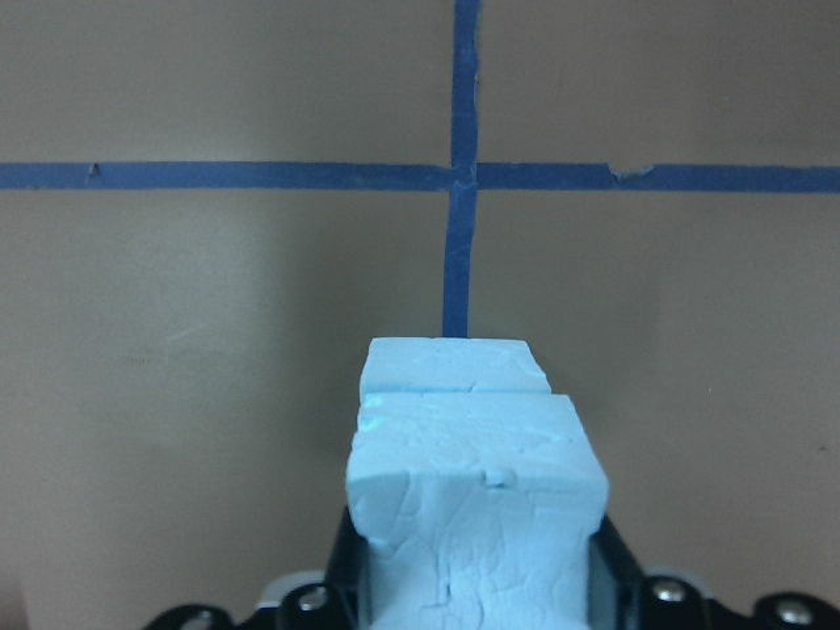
**Question:** Self-check: in my camera frame, up or down to aim at the top blue block at (475, 504)?
**Answer:** up

**Question:** Determine how far the end effector tips are from the bottom blue block at (453, 366). A rough figure will do. Say it as you would aloud.
**Answer:** sixty-four millimetres

